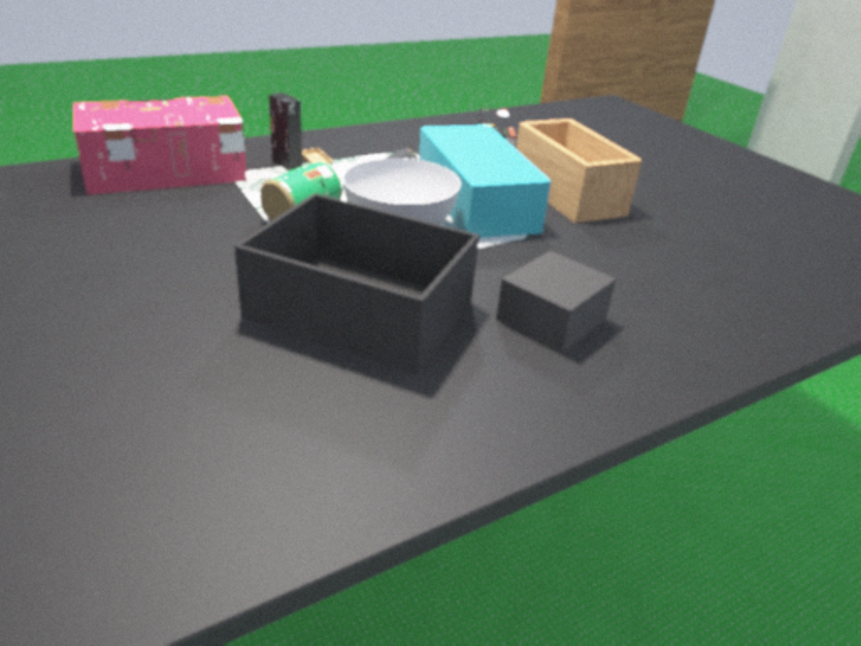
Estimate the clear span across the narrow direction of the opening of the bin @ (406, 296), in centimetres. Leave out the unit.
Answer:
16.3
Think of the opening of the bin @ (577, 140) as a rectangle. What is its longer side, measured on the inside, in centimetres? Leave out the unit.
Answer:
19.0
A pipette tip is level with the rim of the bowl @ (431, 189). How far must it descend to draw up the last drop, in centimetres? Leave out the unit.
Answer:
8.1
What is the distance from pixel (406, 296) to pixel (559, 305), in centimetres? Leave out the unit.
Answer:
19.0
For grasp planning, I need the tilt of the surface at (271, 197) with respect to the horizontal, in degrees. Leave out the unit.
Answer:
90
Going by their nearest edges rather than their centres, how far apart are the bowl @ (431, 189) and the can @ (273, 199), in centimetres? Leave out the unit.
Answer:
2.4
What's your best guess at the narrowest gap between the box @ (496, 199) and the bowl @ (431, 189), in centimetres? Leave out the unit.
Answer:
0.8
